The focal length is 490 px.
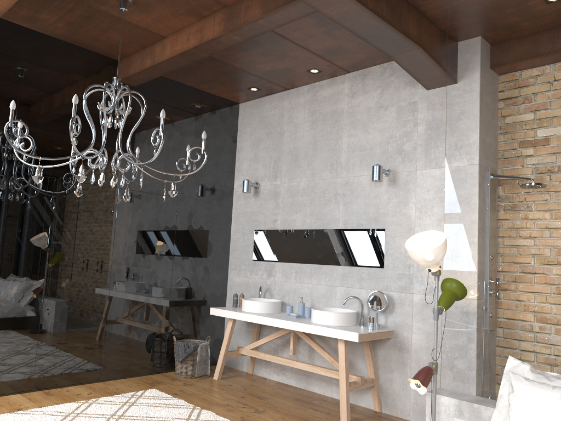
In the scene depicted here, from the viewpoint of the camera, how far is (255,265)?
19.2 ft

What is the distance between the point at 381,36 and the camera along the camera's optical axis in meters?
3.70

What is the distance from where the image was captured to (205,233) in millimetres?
5958

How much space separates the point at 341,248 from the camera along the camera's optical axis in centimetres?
499

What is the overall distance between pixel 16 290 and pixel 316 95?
363cm

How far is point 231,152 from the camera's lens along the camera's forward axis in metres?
6.30

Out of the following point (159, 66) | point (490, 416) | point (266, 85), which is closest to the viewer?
point (490, 416)

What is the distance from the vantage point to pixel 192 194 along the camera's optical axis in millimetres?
5840

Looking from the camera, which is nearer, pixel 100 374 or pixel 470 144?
pixel 470 144

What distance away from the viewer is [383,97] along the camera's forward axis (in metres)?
4.85

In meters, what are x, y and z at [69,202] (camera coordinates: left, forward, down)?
(2.08, 4.78, -0.08)

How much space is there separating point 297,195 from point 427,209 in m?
1.61

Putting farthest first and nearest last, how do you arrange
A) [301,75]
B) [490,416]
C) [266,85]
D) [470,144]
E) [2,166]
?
[266,85], [301,75], [2,166], [470,144], [490,416]

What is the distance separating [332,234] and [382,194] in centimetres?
70

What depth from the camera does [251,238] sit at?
5.96 metres

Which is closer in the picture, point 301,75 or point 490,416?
point 490,416

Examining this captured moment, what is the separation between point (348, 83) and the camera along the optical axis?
5.18 m

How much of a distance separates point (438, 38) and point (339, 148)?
151cm

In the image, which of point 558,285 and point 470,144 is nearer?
point 558,285

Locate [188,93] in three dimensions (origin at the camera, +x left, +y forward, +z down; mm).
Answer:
(1110, 5840, -1406)

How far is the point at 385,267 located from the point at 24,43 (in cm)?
398

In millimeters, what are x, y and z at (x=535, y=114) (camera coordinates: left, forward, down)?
(-1695, 3230, -639)

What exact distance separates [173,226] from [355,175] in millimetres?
2185
